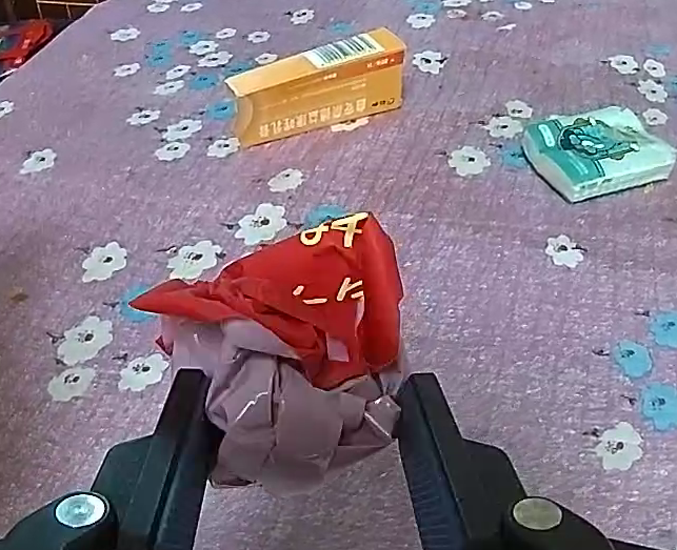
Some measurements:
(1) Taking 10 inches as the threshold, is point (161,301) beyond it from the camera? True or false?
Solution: False
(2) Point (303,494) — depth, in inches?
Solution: 8.3 inches
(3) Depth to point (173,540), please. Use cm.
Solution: 8.1 centimeters
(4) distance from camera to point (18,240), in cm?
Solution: 31.1 centimeters
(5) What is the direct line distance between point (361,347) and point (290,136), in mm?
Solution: 272 millimeters
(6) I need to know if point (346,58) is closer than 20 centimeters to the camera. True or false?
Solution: False
